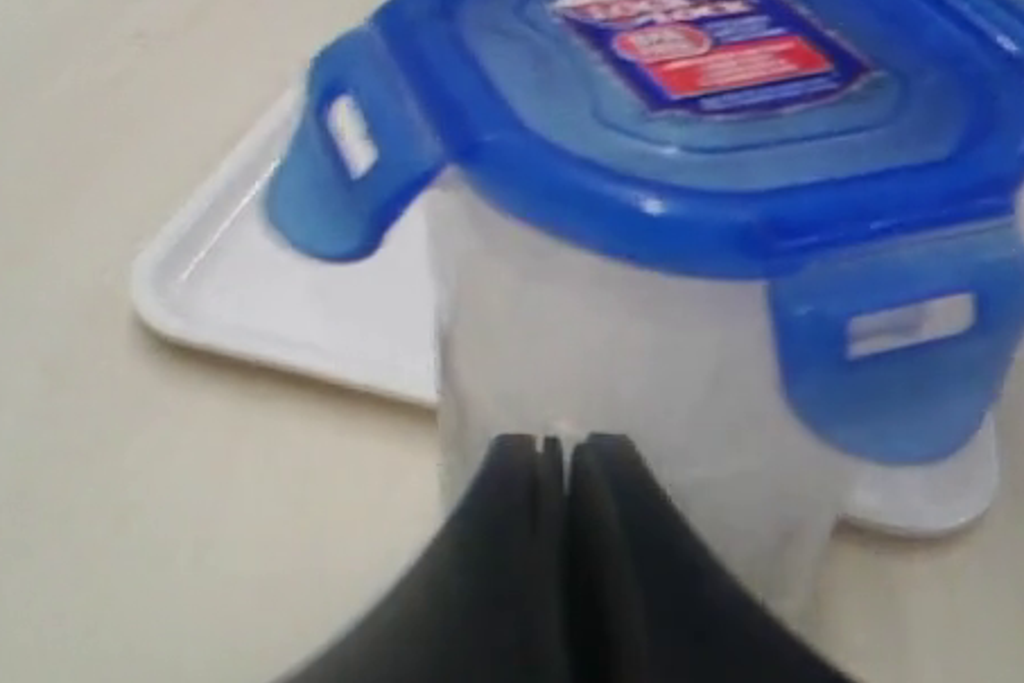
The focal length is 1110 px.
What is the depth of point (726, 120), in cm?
13.0
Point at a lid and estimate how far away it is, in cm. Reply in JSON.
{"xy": [699, 93], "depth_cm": 13.4}
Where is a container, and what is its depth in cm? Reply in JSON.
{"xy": [724, 150], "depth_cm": 12.5}
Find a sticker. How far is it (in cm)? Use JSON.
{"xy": [699, 44], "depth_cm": 14.5}
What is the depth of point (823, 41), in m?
0.147
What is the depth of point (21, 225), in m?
0.356
